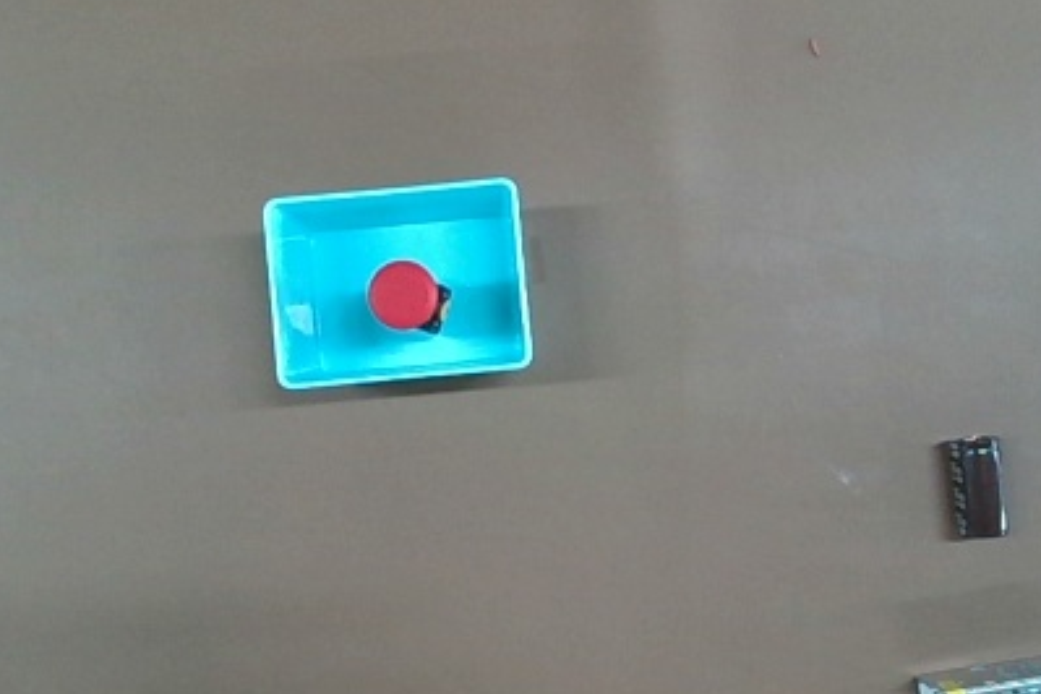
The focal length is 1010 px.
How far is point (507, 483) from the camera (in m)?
0.639
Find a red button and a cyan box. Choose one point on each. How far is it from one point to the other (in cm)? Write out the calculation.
Red button: at (405, 293), depth ≈ 56.0 cm
Cyan box: at (392, 202), depth ≈ 59.1 cm
Offset across the image ≈ 5.7 cm
Depth offset = 59.1 - 56.0 = 3.1 cm
Straight-line distance = √(offset across the image² + depth offset²) = √(5.7² + 3.1²) = 6.5 cm
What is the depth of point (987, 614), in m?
0.641
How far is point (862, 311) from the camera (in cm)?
64.3
